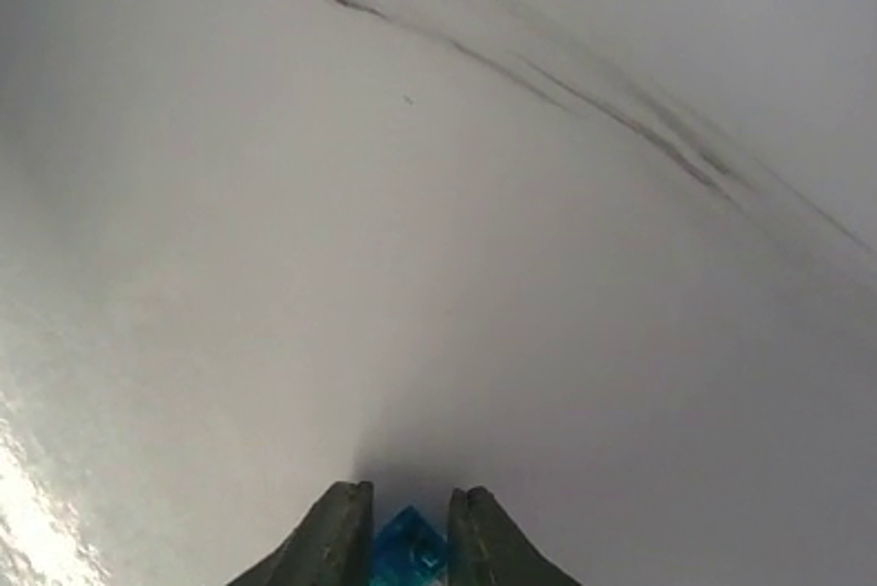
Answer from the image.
**Question:** gap between jaw tips and the tiny blue fuse near (406, 560)?
**Answer:** From the end effector fingertips to the tiny blue fuse near (406, 560) it is 1.0 cm.

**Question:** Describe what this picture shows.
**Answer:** A close view from a gripper's camera shows two dark fingers with a small blue object between them, in front of a plain pale grey surface with dark streaks near the top and a bright glare at the lower left.

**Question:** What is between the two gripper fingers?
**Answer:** A small, shiny blue object is between the gripper fingers.

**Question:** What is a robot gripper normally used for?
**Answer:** It is used for grasping, holding and moving objects.

